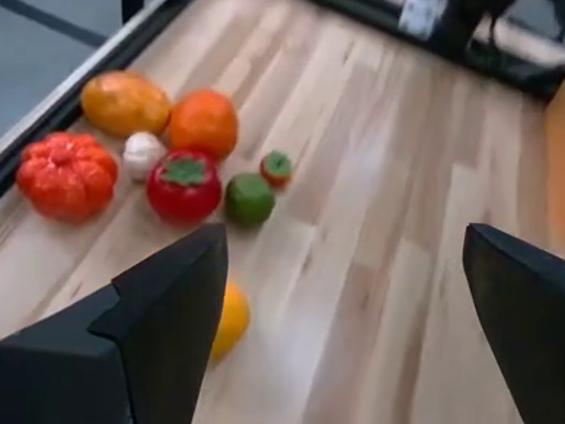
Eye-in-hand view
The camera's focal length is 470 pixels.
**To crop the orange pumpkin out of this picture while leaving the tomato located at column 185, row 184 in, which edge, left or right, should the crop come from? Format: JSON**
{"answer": "left"}

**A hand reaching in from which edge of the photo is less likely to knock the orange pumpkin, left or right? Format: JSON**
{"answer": "right"}

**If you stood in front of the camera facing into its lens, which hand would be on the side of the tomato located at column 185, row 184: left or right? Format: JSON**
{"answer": "right"}

